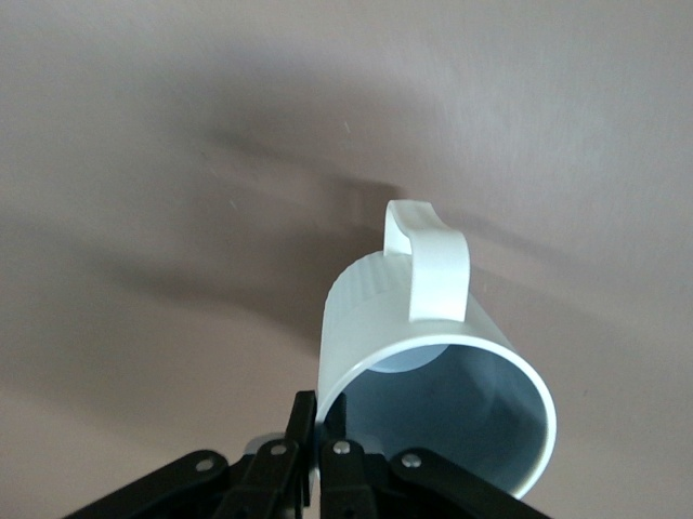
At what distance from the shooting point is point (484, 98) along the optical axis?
19.9cm

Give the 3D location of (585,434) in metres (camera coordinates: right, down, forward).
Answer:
(0.143, 0.105, 0.252)

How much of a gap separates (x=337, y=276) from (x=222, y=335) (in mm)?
82

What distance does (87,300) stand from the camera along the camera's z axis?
10.14 inches

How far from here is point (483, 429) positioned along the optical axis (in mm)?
159

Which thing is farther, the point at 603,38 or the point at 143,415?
the point at 143,415

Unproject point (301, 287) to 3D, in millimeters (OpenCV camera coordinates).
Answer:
(-27, 15, 240)

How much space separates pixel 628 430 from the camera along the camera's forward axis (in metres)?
0.249

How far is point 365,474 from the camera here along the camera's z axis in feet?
0.342

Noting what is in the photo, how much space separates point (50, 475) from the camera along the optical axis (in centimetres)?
30.9

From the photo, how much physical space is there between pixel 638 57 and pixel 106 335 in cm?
32.6

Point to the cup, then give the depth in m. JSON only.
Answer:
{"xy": [374, 314], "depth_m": 0.136}

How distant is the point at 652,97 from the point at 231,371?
0.880 ft

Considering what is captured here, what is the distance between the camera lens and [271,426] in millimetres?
274

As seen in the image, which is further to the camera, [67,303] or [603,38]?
[67,303]

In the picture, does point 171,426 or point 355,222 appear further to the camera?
point 171,426

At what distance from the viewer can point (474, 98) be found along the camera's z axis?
199 millimetres

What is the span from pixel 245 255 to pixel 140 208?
65 mm
